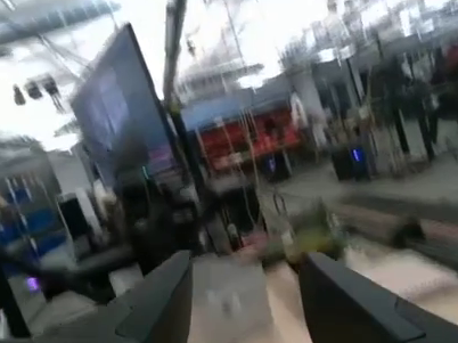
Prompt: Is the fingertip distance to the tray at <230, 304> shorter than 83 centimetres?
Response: yes

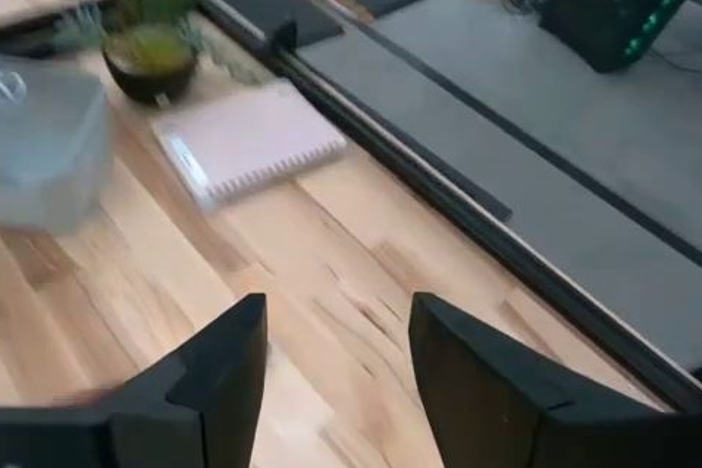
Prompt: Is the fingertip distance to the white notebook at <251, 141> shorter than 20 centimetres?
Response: no

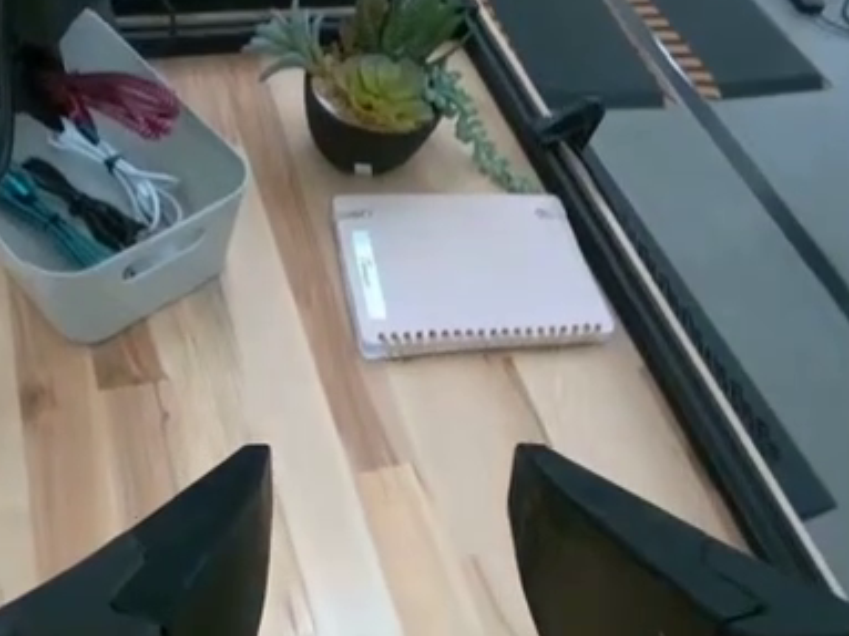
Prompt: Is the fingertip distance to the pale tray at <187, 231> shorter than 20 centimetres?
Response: no

